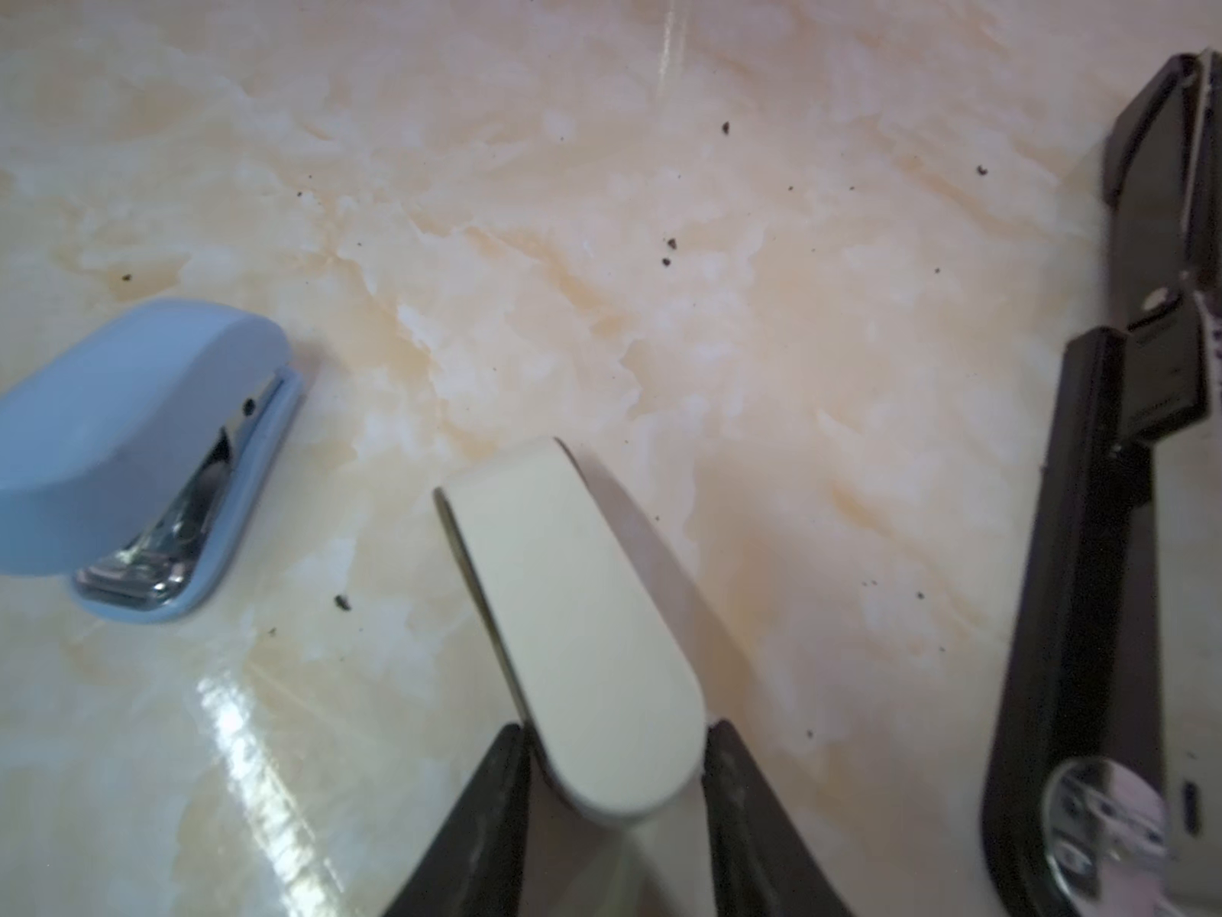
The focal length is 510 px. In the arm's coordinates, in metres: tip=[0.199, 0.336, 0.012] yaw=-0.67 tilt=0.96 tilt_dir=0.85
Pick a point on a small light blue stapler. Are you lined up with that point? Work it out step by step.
Small light blue stapler: pixel (98, 479)
Where the gripper would land if lowered straight down: (610, 752)
Offset right in the image ≈ -0.083 m
Offset up in the image ≈ 0.037 m
Image right, in the arm's axes = (cos(yaw), sin(yaw)) = (cos(-0.67), sin(-0.67)) = (0.784, -0.621)
Image up, in the arm's axes = (-sin(yaw), cos(yaw)) = (0.621, 0.784)
Move = offset right × image right + offset up × image up = -0.083 × (0.784, -0.621) + 0.037 × (0.621, 0.784) = (-0.042, 0.081) m
New position = tip + move = (0.199, 0.336) + (-0.042, 0.081) = (0.157, 0.417) m
Length of the move = √((-0.042)² + 0.081²) = 0.091 m
Lined up (within 0.02 m)? 0.091 ≥ 0.02, so no
